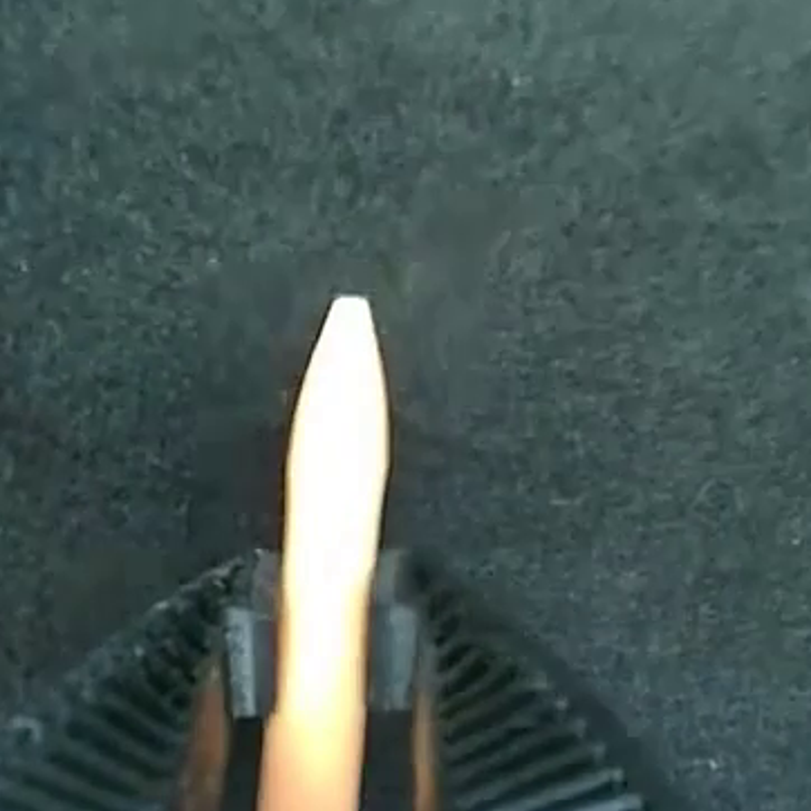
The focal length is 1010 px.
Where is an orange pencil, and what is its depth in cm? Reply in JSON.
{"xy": [330, 507], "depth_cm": 13.0}
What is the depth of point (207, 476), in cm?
14.3
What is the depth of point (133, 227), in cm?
13.3
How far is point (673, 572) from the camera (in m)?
0.145
